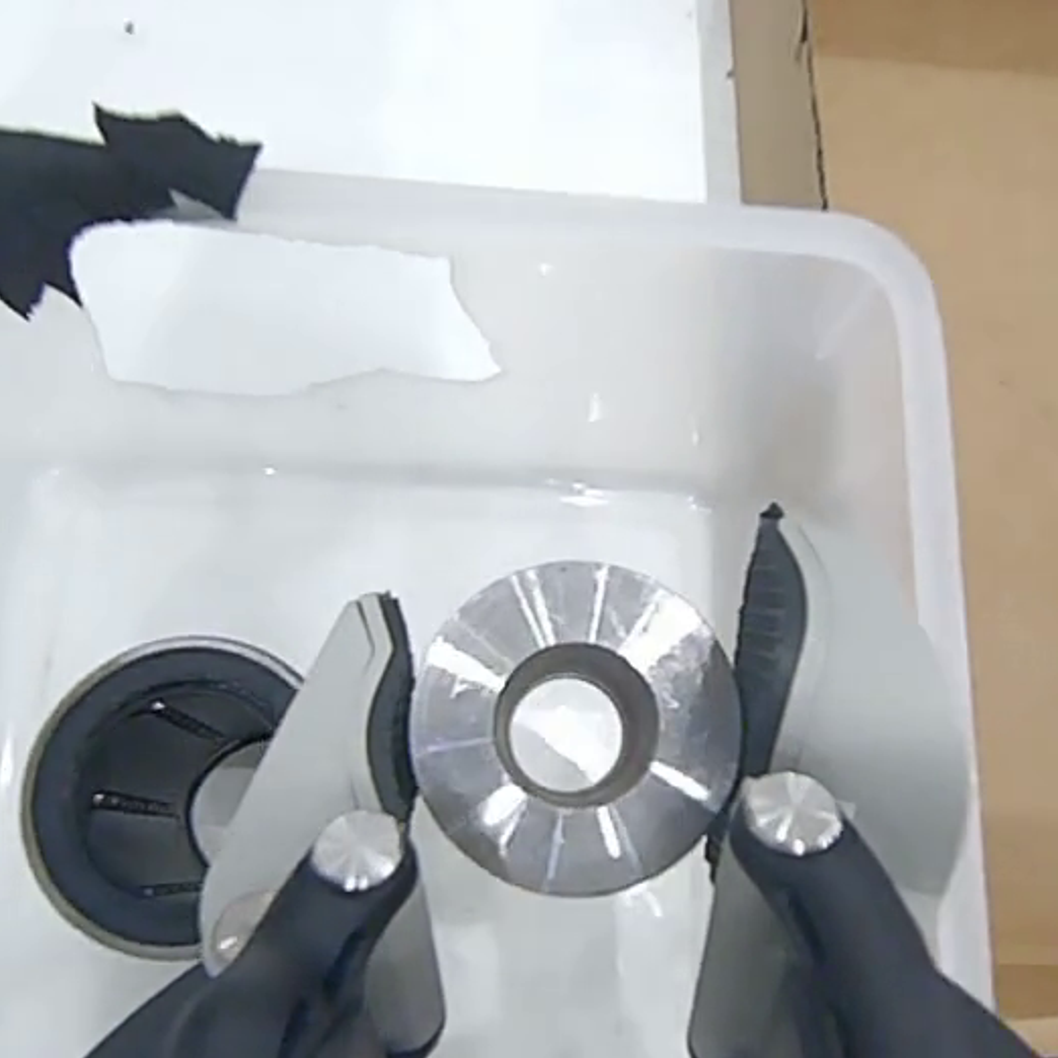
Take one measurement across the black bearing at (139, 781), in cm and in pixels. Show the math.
Real span ≈ 4.7 cm
Opposite edges: (82, 930), (195, 641)
Apparent span = √((195 - 82)² + (930 - 641)²) = 310 px
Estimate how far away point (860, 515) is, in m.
0.174
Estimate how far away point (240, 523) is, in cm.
23.7
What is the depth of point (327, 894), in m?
0.084
